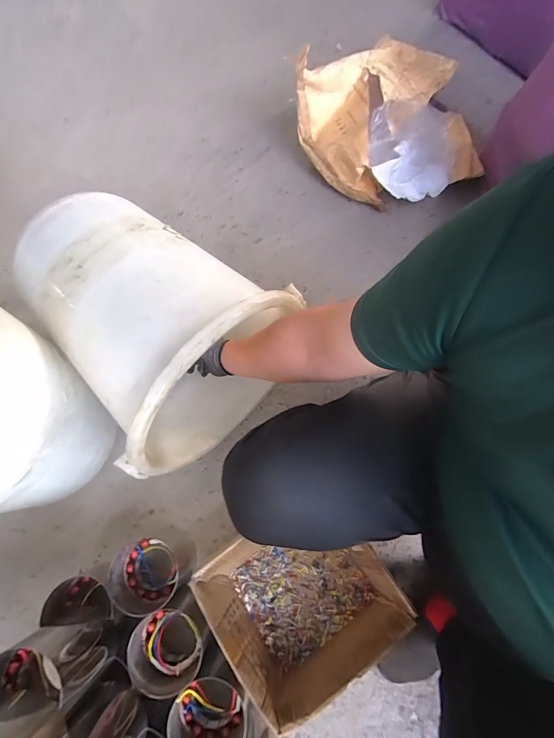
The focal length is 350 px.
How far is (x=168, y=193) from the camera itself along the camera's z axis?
1.07 meters

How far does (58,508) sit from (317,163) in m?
1.14

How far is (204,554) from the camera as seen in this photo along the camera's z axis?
2.493 ft

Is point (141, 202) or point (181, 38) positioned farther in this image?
point (181, 38)

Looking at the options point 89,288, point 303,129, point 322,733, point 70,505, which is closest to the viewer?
point 89,288

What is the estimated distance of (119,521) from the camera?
77.6cm

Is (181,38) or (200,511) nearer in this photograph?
(200,511)

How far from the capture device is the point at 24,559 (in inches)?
29.62

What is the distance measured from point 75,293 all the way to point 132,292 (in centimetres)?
13.0

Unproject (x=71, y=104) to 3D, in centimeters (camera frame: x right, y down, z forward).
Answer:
(-71.8, -92.4, 120.9)

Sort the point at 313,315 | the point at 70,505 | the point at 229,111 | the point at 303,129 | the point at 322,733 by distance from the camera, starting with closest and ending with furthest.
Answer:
the point at 313,315 → the point at 322,733 → the point at 70,505 → the point at 303,129 → the point at 229,111

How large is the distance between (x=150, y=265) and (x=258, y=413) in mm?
434

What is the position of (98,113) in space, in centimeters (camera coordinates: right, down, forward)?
(-61.8, -88.3, 119.5)

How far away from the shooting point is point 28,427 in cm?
53.0

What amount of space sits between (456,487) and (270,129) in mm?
1209

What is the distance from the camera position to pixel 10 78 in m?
1.34

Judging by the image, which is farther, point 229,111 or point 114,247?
point 229,111

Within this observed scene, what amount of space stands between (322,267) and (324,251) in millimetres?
62

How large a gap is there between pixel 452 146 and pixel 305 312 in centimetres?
93.9

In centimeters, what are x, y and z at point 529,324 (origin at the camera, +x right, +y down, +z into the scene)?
(14.9, -2.6, 20.4)

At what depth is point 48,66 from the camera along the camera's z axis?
1.35 metres

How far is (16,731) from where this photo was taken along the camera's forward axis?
1.270 feet

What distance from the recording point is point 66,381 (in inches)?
24.47
